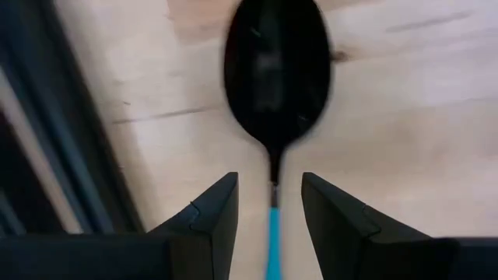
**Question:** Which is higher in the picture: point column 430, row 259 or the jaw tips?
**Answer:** the jaw tips

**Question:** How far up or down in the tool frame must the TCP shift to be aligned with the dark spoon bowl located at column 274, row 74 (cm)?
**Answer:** up 4.6cm

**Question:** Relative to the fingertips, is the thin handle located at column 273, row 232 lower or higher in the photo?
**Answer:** lower

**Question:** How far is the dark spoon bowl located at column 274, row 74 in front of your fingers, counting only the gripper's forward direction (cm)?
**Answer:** 1.2cm

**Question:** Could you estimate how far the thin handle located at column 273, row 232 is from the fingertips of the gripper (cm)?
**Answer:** 4.0cm

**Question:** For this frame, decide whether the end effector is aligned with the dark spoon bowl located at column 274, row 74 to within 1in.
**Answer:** no

